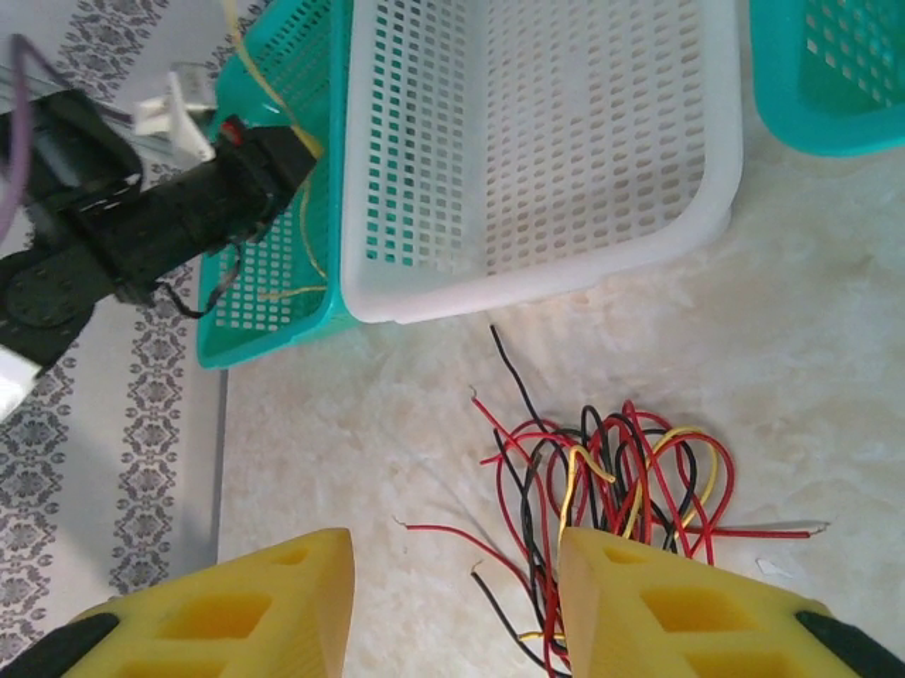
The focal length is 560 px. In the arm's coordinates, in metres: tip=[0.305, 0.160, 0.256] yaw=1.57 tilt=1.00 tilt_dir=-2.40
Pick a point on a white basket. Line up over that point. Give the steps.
White basket: pixel (542, 147)
Going straight down, the gripper lands at: (831, 495)
Offset right in the image ≈ -0.144 m
Offset up in the image ≈ 0.240 m
Image right, in the arm's axes = (cos(yaw), sin(yaw)) = (cos(1.57), sin(1.57)) = (0.001, 1.000)
Image up, in the arm's axes = (-sin(yaw), cos(yaw)) = (-1.000, 0.001)
Move = offset right × image right + offset up × image up = -0.144 × (0.001, 1.000) + 0.240 × (-1.000, 0.001) = (-0.240, -0.144) m
Target = tip + move = (0.305, 0.160) + (-0.240, -0.144) = (0.065, 0.016) m
Distance to move = √((-0.240)² + (-0.144)²) = 0.280 m
Lined up to begin with (within 0.02 m)? 0.280 ≥ 0.02, so no
